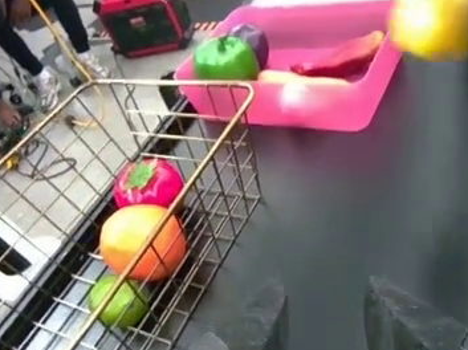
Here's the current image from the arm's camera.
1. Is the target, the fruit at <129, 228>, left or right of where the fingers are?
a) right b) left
b
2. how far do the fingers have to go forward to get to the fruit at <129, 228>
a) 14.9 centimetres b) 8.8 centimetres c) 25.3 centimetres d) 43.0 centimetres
c
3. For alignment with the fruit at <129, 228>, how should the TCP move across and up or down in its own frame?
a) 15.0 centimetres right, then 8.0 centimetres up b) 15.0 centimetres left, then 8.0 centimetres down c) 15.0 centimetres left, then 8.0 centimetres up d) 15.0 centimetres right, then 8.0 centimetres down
b
